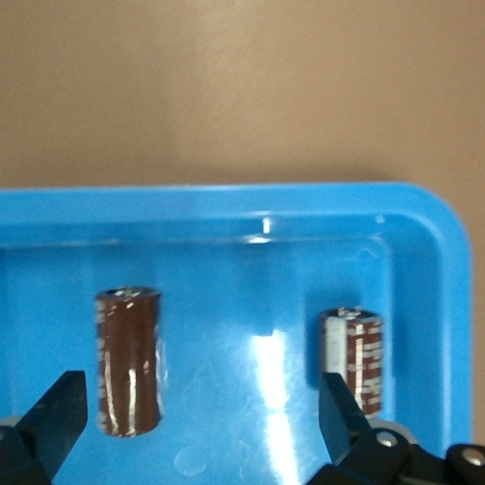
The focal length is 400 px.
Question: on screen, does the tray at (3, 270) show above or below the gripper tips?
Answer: above

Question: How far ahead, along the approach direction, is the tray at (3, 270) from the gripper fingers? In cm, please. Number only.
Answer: 3

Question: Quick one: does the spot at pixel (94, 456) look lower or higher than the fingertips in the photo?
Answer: lower

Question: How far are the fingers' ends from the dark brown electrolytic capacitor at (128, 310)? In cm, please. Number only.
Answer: 5

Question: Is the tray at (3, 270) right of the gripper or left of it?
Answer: left

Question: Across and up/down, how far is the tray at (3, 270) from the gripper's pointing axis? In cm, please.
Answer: left by 10; up by 5

